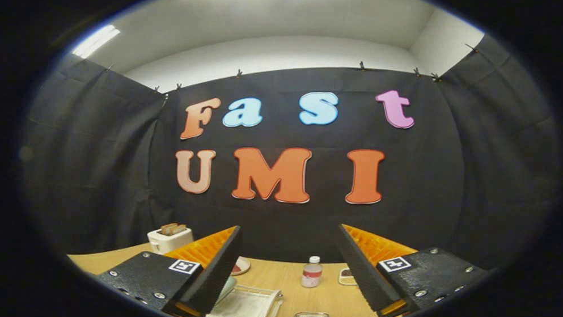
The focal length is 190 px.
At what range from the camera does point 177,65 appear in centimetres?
140.4

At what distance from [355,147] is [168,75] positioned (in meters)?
1.77

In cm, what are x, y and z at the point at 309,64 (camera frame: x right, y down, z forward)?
(20.7, -81.0, 121.5)

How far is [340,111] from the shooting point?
0.76 metres

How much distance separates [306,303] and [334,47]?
183.0cm

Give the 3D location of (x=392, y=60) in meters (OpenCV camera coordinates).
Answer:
(0.921, -0.956, 1.150)

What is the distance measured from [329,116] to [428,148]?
498 mm

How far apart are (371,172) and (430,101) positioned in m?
0.56

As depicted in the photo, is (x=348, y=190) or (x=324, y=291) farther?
(x=348, y=190)

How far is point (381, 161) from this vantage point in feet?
2.26

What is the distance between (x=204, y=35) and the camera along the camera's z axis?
4.093 feet

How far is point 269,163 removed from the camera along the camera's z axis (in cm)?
78.5

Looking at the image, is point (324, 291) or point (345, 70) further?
point (345, 70)

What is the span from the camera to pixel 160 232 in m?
0.60

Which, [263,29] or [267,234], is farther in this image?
[263,29]

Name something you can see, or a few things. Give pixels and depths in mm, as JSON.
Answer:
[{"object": "white cap", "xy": [314, 260], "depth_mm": 484}, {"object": "light wooden bench", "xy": [286, 282], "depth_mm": 557}]

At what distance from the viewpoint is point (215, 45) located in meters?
1.40

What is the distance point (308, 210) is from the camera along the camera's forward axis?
0.71 meters
